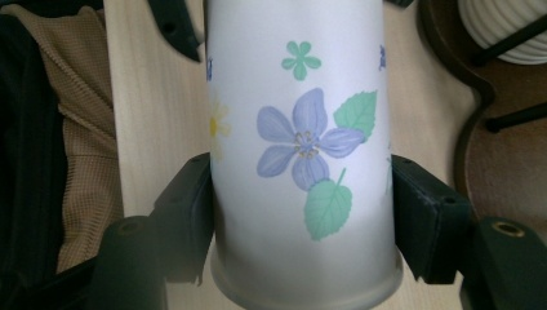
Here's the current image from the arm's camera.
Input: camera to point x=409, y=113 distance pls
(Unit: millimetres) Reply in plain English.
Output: Point x=409, y=113 lies at roughly 163 mm from the camera.
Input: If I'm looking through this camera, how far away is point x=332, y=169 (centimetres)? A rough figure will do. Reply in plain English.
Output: Looking through the camera, point x=332, y=169 is about 6 cm away.
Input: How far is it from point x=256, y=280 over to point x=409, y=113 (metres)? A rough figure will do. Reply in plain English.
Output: A string stretched from point x=256, y=280 to point x=409, y=113 would measure 0.14 m.
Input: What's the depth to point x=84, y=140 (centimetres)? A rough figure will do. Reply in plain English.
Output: Seen from the camera, point x=84, y=140 lies at a depth of 24 cm.
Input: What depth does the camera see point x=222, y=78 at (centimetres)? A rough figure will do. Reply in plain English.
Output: The range from the camera to point x=222, y=78 is 6 cm.
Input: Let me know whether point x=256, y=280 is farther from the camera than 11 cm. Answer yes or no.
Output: No
